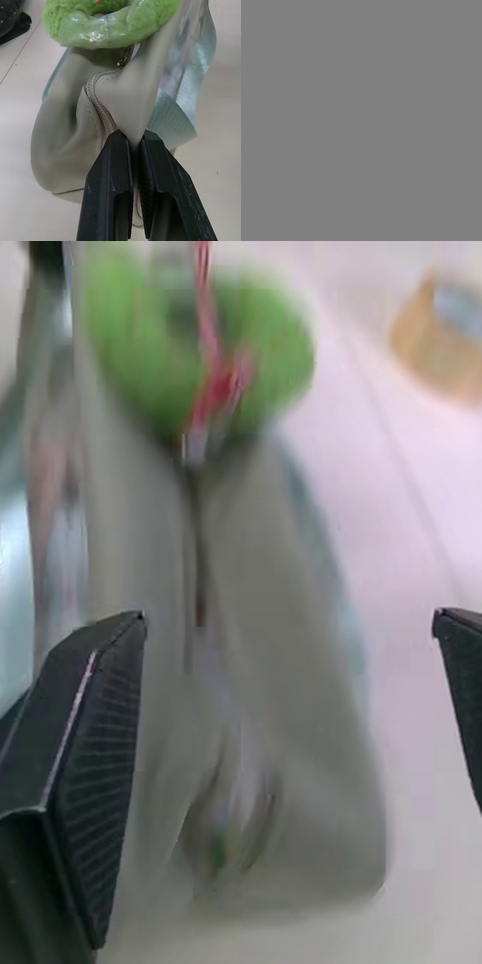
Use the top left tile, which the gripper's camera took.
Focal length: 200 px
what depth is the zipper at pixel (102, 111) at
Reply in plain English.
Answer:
Measured from the camera, the zipper at pixel (102, 111) is 9.7 cm away.
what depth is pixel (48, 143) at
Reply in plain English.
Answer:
Measured from the camera, pixel (48, 143) is 10.5 cm away.
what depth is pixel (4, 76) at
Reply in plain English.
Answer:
Measured from the camera, pixel (4, 76) is 32.1 cm away.
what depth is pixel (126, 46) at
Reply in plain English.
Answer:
Measured from the camera, pixel (126, 46) is 10.4 cm away.
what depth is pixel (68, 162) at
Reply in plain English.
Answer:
Measured from the camera, pixel (68, 162) is 11.2 cm away.
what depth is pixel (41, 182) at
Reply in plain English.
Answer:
Measured from the camera, pixel (41, 182) is 12.0 cm away.
